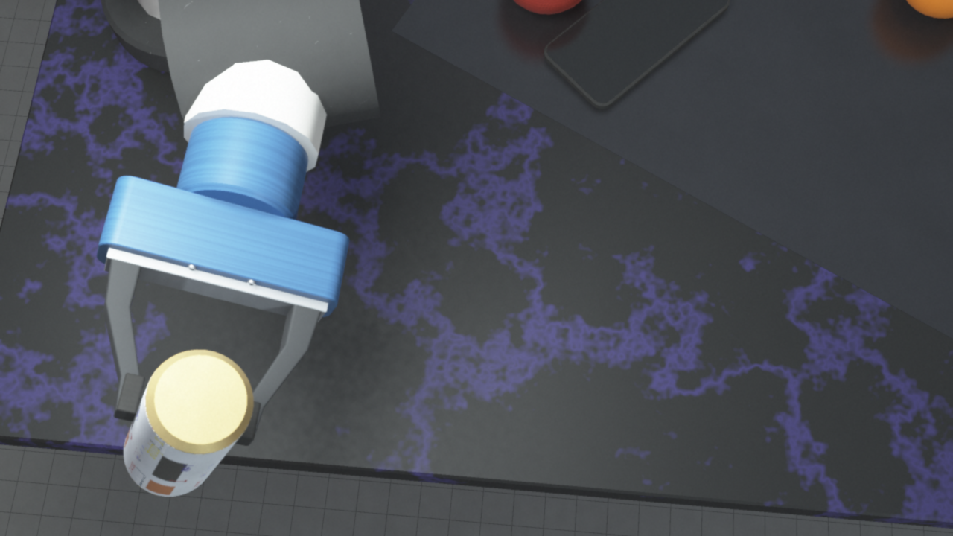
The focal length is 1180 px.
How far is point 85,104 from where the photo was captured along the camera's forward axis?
974mm

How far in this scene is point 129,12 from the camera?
0.964 meters

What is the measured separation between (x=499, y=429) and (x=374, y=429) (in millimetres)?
93

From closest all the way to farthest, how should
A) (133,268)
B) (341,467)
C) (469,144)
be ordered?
(133,268) < (341,467) < (469,144)

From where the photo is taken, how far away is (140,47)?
956 millimetres

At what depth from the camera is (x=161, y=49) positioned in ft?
3.123

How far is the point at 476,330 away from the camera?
905mm

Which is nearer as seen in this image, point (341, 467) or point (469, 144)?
point (341, 467)

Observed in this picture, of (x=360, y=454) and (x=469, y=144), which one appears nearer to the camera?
(x=360, y=454)

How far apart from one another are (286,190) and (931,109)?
0.571 metres

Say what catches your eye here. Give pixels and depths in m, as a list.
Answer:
- can [187,421]: 0.575 m

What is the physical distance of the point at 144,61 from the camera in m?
0.975

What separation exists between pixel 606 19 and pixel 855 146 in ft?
0.753

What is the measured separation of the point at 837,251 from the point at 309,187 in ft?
1.385

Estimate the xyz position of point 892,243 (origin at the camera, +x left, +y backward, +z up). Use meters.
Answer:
(-0.328, -0.927, 0.020)

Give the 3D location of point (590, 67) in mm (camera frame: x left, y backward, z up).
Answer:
(-95, -974, 166)

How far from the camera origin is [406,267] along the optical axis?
3.027 ft

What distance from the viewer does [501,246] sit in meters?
0.929
